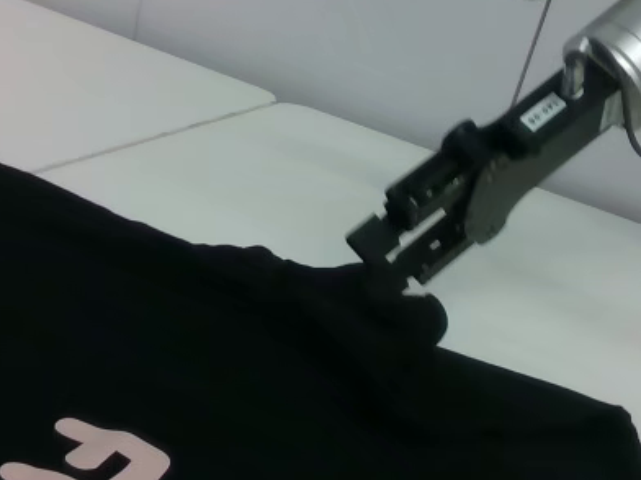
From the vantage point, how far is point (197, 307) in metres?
0.482

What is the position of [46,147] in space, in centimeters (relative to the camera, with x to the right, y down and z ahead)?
(-17.9, -6.0, 64.9)

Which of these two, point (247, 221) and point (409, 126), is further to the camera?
point (409, 126)

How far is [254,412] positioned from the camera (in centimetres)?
41.2

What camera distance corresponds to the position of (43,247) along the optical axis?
1.628ft

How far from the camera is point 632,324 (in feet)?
2.079

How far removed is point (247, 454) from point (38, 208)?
0.219 metres

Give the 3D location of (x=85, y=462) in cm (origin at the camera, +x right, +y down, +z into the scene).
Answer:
(-8.3, 7.9, 35.4)

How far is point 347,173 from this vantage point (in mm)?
776

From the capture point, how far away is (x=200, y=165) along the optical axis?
702 mm

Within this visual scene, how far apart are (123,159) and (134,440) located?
1.089 feet

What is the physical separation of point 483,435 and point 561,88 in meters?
0.186

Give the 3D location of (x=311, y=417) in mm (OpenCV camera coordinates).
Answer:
(-4, 75, 420)

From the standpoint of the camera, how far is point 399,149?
34.82 inches

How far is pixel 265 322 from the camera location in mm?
486

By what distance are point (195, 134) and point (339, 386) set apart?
366 mm

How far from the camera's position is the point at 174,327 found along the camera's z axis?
461mm

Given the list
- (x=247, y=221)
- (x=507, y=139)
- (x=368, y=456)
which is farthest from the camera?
(x=247, y=221)

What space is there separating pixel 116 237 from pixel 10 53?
37.1 cm

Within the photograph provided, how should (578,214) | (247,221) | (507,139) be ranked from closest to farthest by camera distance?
(507,139) → (247,221) → (578,214)

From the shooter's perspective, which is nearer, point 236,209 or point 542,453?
point 542,453

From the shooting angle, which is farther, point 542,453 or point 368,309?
point 368,309

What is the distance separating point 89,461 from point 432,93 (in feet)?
2.030
